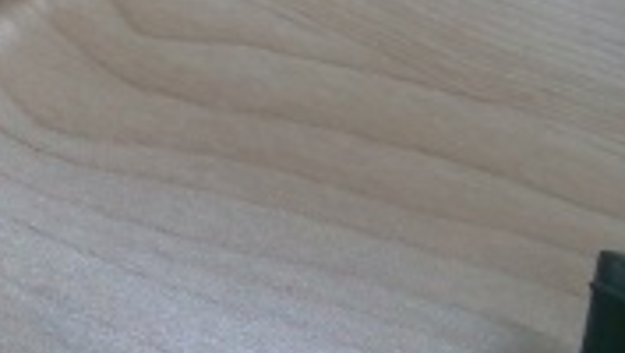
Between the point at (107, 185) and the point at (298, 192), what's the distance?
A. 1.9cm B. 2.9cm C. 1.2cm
B
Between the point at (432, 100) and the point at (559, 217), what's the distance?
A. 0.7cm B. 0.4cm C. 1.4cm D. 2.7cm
D
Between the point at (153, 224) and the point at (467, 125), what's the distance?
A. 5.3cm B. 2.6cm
A
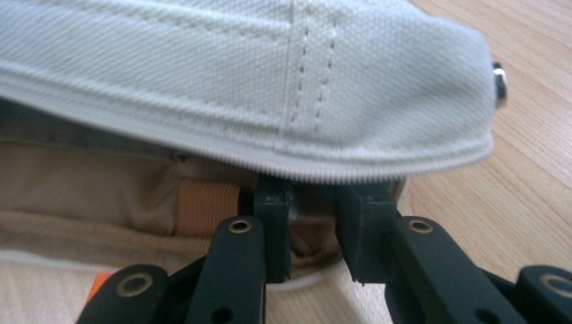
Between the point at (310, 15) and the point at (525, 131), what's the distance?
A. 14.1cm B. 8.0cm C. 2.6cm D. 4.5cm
A
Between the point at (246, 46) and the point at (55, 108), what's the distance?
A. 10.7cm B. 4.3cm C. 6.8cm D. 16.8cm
B
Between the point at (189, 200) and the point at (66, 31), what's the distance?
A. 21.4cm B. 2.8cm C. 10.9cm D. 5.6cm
D
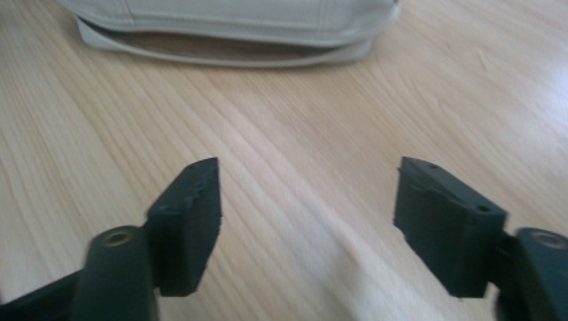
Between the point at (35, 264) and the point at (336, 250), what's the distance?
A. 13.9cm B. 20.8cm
A
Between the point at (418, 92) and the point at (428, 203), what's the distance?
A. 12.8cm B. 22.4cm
A
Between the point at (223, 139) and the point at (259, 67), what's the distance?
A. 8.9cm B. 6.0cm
B
